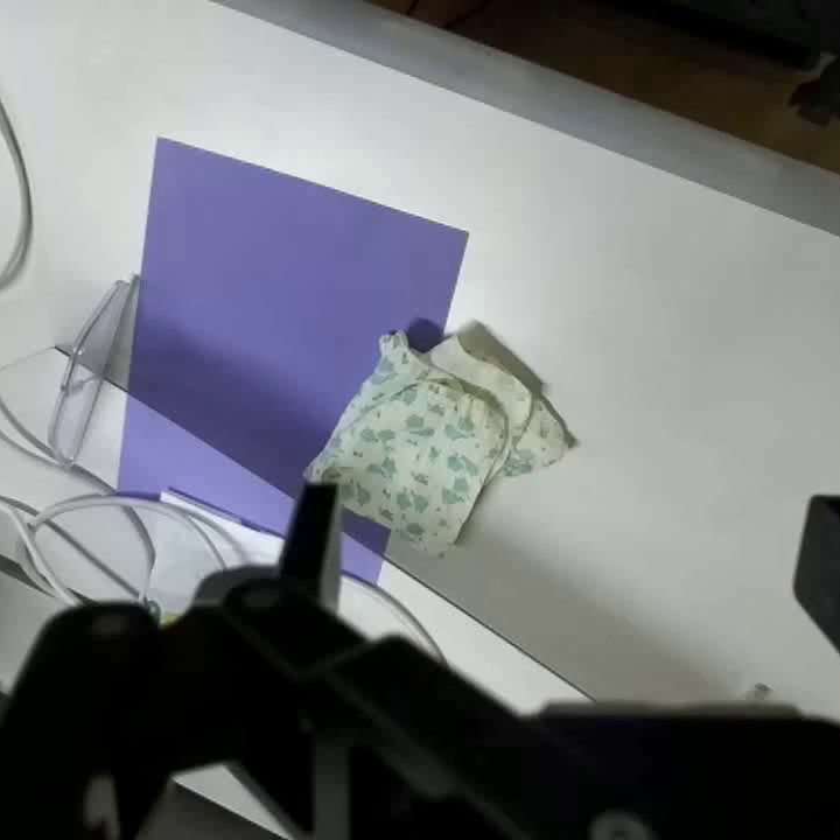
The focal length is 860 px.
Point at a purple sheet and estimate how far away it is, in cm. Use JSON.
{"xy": [293, 270], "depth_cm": 67.5}
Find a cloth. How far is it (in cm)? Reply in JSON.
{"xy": [448, 427], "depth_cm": 64.9}
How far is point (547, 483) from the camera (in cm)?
67.7
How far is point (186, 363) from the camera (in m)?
0.73
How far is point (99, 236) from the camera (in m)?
0.71
